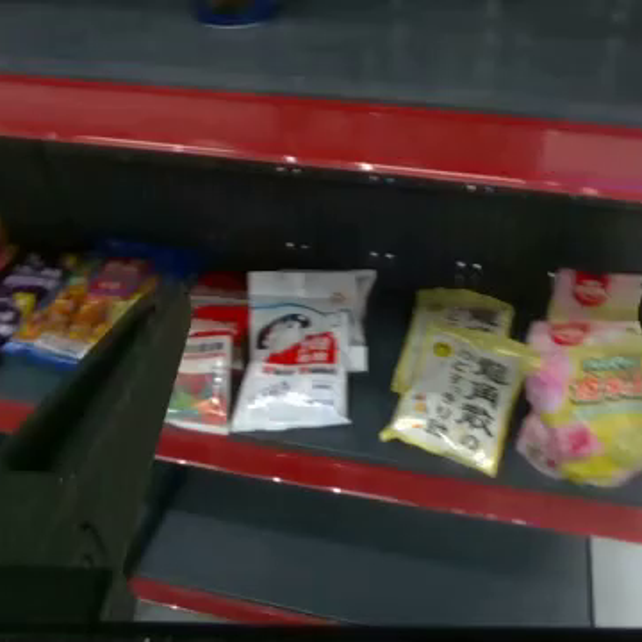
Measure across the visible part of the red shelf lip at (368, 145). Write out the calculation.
Real size ≈ 4.2 cm
Opposite edges: (366, 172), (372, 103)
Size in pixels = √((372 − 366)² + (172 − 103)²) = 69 px
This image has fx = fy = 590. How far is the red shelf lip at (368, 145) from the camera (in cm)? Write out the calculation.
Distance from the camera = focal length × real size ÷ size in pixels = 590 × 4.2 ÷ 69 = 35.9 cm
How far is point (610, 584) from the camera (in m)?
1.064
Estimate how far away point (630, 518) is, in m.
0.633
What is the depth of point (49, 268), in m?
0.874
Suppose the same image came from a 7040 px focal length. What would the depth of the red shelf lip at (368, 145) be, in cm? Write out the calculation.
Distance from the camera = focal length × real size ÷ size in pixels = 7040 × 4.2 ÷ 69 = 428.5 cm
